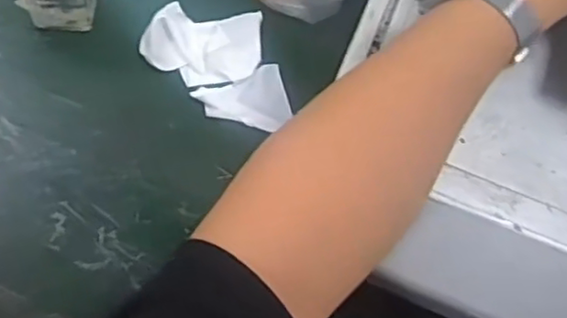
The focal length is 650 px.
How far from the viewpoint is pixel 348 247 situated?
0.354 metres

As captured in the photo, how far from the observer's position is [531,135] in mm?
402

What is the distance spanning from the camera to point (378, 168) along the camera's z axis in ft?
1.167

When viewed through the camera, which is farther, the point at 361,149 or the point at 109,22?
the point at 109,22

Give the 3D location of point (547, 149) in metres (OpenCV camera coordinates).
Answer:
(0.155, -0.007, 0.401)

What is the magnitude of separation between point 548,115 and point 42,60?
0.393 meters

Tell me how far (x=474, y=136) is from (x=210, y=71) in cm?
24.0

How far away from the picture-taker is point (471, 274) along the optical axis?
0.381 m

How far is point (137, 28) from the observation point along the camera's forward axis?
1.820 ft

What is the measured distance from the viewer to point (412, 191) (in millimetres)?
363

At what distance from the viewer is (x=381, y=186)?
35.7 centimetres

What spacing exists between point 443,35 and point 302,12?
25.5cm

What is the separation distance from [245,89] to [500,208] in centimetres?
24.4

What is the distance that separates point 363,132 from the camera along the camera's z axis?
0.350 meters

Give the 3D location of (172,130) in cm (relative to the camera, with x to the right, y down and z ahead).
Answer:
(-9.2, -2.4, 52.7)

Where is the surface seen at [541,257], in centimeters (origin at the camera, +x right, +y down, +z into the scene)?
(14.0, 5.2, 37.4)

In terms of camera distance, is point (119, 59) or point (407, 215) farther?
point (119, 59)

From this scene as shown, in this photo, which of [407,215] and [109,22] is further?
[109,22]

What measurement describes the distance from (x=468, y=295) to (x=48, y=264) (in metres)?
0.293

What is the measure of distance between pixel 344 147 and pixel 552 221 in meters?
0.127

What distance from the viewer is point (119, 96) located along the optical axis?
534 millimetres
